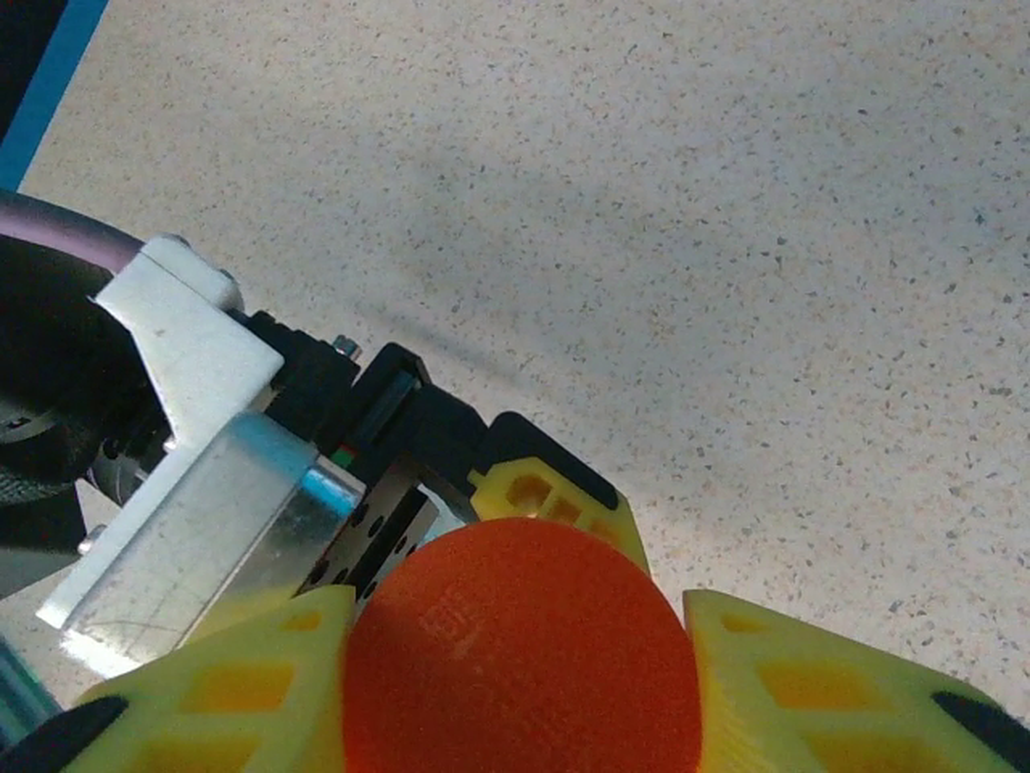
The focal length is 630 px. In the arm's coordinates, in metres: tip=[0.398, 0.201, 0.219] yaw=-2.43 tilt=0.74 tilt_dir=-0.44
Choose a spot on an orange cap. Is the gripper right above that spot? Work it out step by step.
Orange cap: pixel (517, 651)
Where the gripper would land: (526, 627)
Offset right in the image ≈ 0.005 m
Offset up in the image ≈ 0.000 m
Image right, in the arm's axes = (cos(yaw), sin(yaw)) = (cos(-2.43), sin(-2.43)) = (-0.757, -0.653)
Image up, in the arm's axes = (-sin(yaw), cos(yaw)) = (0.653, -0.757)
Move = offset right * image right + offset up * image up = 0.005 * (-0.757, -0.653) + 0.000 * (0.653, -0.757) = (-0.004, -0.003) m
Goal = tip + move = (0.398, 0.201) + (-0.004, -0.003) = (0.394, 0.198) m
Distance to move = sqrt((-0.004)^2 + (-0.003)^2) = 0.005 m
Lined up (within 0.02 m)? 0.005 < 0.02, so yes
